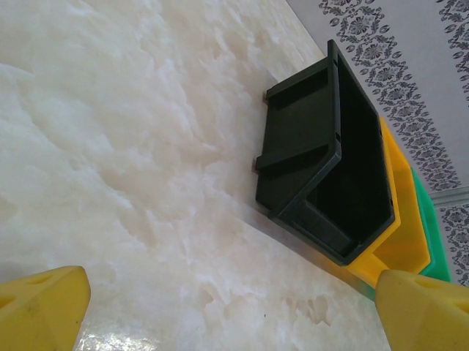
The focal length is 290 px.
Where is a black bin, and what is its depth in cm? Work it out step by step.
Pixel: (346, 186)
Endpoints: (269, 89), (383, 230)
Size in the image = sqrt((383 - 269)**2 + (230 - 89)**2) = 181 px
Real size ~ 17.7 cm
Distance from the camera = focal length * real size / size in the image = 290 * 17.7 / 181 = 28.4 cm
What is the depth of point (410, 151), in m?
0.704
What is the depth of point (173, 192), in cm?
18.7
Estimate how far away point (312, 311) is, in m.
0.269
